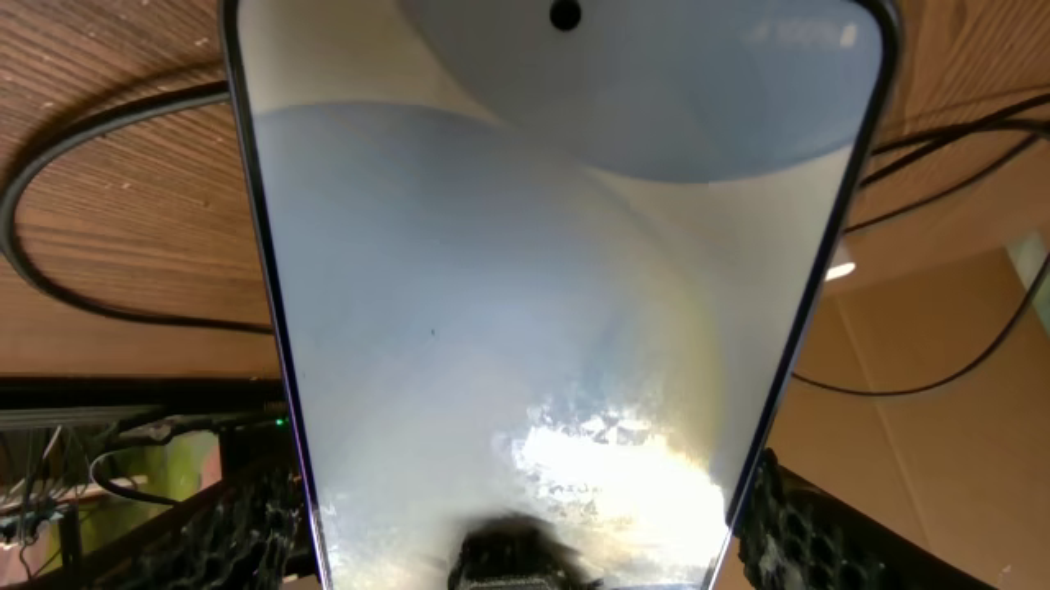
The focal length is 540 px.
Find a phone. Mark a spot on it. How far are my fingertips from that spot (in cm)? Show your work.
Where the fingertips would meet: pixel (520, 484), depth ≈ 9.5 cm
Phone: pixel (552, 172), depth ≈ 6.4 cm
Ahead = object depth - fingertip depth = 6.4 - 9.5 = -3.1 cm
Right of the fingertips ≈ 0.4 cm
Down from the fingertips ≈ -4.8 cm
Total distance = √(ahead² + right² + down²) = √((-3.1)² + 0.4² + (-4.8)²) = 5.7 cm
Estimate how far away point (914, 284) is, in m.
0.777
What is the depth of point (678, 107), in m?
0.060
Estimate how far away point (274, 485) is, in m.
0.087
